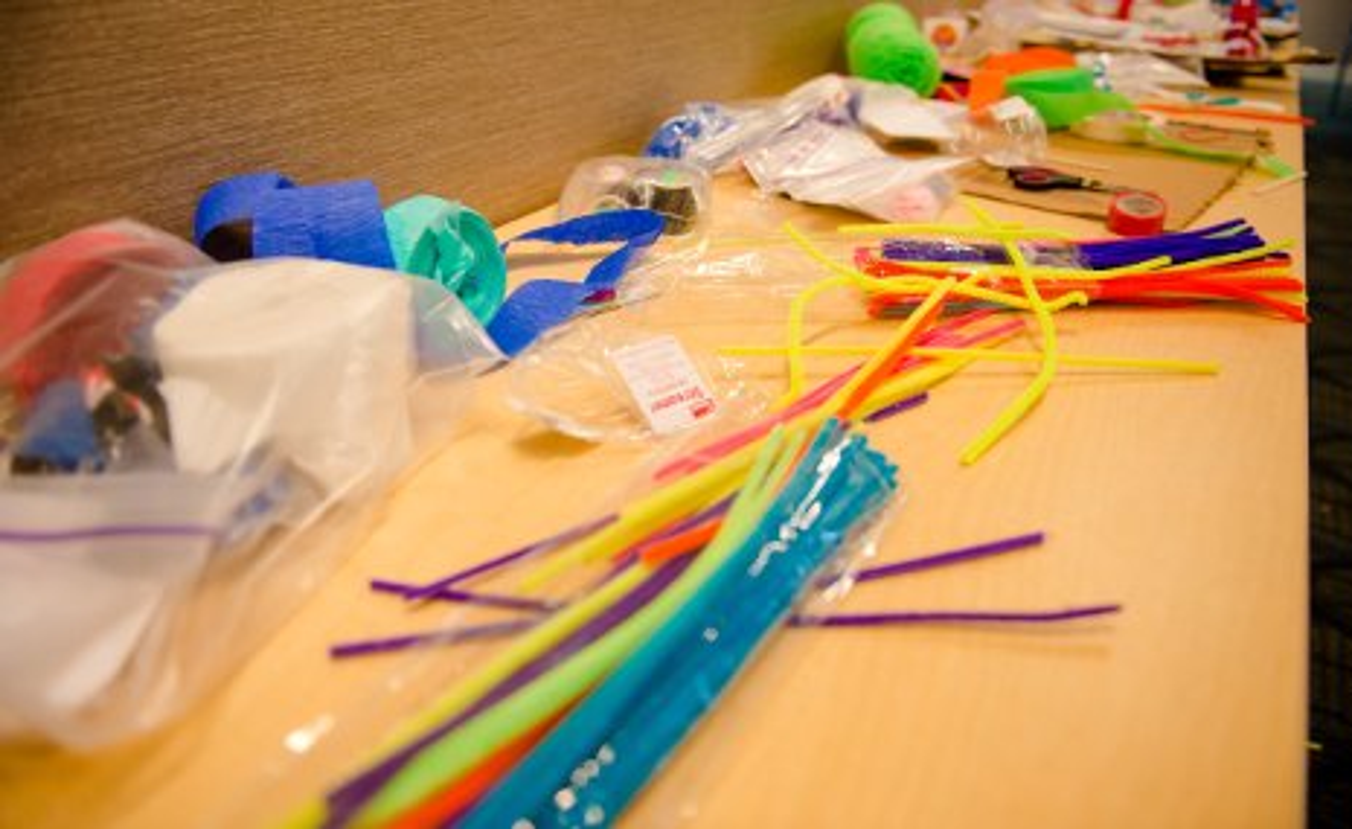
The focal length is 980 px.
Prompt: How far back from the lens is the clear plastic bag at (623,382)?
Response: Depth: 485 mm.

Prompt: Next, the distance between pixel (960,533) and the clear plastic bag at (623,382).
Response: My estimate is 175 mm.

Prompt: how far away is pixel (13,173) from the camera in this shot
Response: Estimated at 442 mm.

Prompt: In the actual world, pixel (428,606) is how far from pixel (13,173)?
Response: Close to 279 mm.

Prompt: Pixel (428,606) is how far from the camera?
Response: Looks like 387 mm.

Prompt: How far away from the viewer does pixel (960,533) sit?
Response: Approximately 419 mm.

Prompt: Tell me the distance from the viewpoint to pixel (949,539).
Response: Maybe 416 mm.

